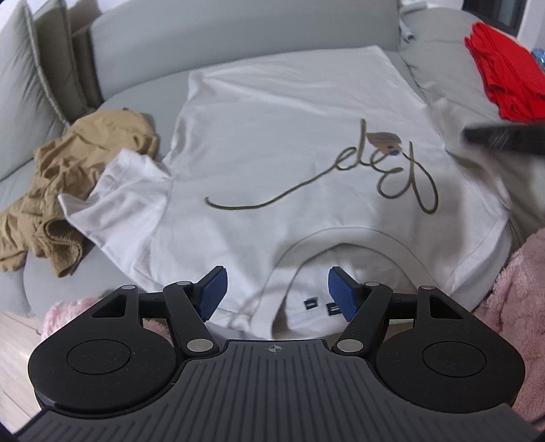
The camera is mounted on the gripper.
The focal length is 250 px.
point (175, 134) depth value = 36 cm
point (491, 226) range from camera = 21 cm
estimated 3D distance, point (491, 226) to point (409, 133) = 17 cm
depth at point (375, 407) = 4 cm
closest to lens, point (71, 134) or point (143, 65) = Point (71, 134)
